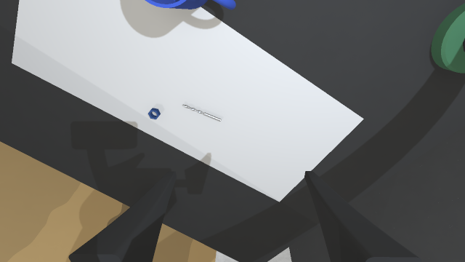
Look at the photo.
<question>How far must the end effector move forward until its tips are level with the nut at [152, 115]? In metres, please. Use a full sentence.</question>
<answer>The remaining forward travel before the fingers are even with the nut at [152, 115] is 0.226 m.</answer>
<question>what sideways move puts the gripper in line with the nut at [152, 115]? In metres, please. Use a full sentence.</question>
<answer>For the fingers to line up with the nut at [152, 115], the hand should shift 0.144 m to the left.</answer>
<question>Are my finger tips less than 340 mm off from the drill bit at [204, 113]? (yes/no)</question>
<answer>yes</answer>
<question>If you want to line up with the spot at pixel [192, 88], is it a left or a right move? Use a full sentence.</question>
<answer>Horizontally, the spot at pixel [192, 88] is offset from the gripper to the left.</answer>
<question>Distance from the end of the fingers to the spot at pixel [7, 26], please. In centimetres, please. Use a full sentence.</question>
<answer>From the fingertips, the distance to the spot at pixel [7, 26] comes to 41.4 cm.</answer>
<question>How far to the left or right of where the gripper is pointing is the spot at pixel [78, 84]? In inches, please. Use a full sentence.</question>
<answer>Seen from the wrist camera, the spot at pixel [78, 84] is offset from the fingertips by 10.1 in to the left.</answer>
